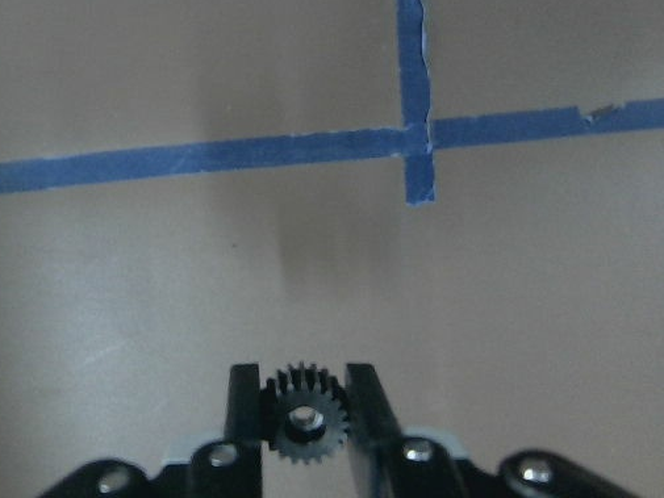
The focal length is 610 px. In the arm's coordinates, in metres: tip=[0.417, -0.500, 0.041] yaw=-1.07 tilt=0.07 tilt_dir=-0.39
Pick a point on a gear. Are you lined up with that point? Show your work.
Gear: pixel (304, 396)
Spot straight below the gripper: (301, 402)
Offset right in the picture ≈ -0.001 m
Offset up in the picture ≈ 0.009 m
Picture right, in the arm's axes = (cos(yaw), sin(yaw)) = (cos(-1.07), sin(-1.07)) = (0.480, -0.877)
Picture up, in the arm's axes = (-sin(yaw), cos(yaw)) = (0.877, 0.480)
Move = offset right × picture right + offset up × picture up = -0.001 × (0.480, -0.877) + 0.009 × (0.877, 0.480) = (0.007, 0.005) m
New position = tip + move = (0.417, -0.500) + (0.007, 0.005) = (0.424, -0.495) m
Length of the move = √(0.007² + 0.005²) = 0.009 m
Lined up (within 0.02 m)? 0.009 < 0.02, so yes
